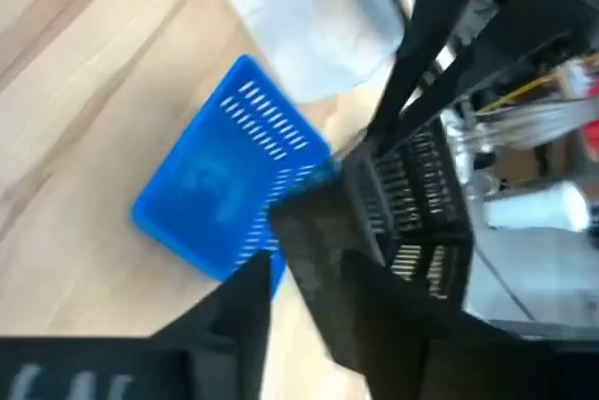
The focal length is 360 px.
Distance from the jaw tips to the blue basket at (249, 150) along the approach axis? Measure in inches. About 8.8 inches
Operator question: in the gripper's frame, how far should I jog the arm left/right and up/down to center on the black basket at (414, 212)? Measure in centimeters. Right: 8.0 centimeters / down: 3.1 centimeters
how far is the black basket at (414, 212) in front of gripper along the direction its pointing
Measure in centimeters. About 11.6 centimeters
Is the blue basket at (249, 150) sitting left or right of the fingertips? Left
